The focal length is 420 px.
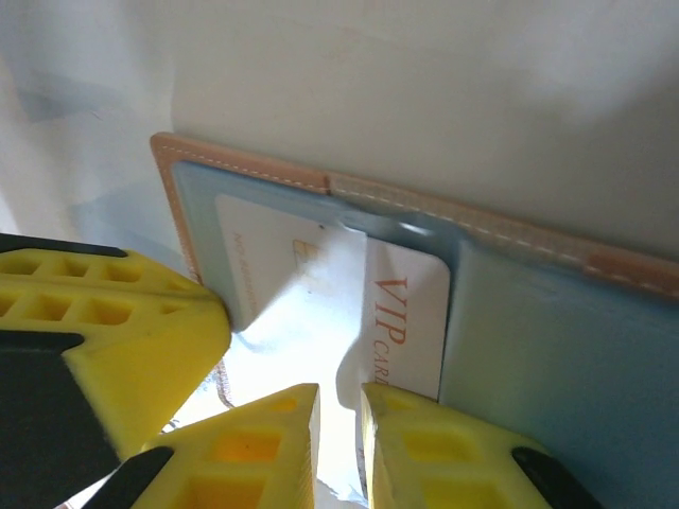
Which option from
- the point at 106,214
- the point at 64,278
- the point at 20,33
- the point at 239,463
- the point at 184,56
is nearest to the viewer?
the point at 239,463

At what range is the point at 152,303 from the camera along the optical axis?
10.7cm

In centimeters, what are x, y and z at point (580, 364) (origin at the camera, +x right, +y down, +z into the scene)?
(3.5, 1.6, 5.9)

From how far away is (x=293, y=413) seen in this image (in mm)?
75

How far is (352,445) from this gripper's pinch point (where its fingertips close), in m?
0.026

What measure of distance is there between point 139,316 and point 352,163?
0.067 m

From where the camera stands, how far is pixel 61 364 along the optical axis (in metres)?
0.085

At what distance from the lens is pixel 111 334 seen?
0.308 feet

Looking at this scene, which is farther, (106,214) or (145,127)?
(106,214)

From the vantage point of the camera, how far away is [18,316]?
0.302 ft

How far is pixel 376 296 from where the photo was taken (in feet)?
0.255

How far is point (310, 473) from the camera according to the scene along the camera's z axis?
7.4 centimetres

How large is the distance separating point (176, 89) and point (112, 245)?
10.4 cm

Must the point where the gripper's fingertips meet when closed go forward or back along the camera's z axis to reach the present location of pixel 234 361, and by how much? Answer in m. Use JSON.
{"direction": "forward", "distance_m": 0.041}

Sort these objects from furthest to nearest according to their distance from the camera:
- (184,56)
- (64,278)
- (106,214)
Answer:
(106,214), (64,278), (184,56)

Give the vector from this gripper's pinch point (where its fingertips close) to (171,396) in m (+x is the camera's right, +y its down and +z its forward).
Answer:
(-0.044, 0.002, 0.012)

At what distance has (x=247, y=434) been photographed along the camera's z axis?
0.232 ft

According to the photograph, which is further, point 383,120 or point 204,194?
point 204,194

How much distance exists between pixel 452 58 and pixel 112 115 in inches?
4.16

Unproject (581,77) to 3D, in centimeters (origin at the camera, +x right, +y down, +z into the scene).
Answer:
(2.8, -2.0, 4.7)

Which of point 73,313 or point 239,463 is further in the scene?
point 73,313

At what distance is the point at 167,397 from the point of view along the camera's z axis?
0.105 m

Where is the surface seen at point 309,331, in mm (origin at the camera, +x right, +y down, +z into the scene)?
(-7, 18, 98)

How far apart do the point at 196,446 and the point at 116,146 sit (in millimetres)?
102

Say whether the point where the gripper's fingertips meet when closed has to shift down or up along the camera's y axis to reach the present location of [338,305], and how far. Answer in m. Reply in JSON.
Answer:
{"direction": "up", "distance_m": 0.023}
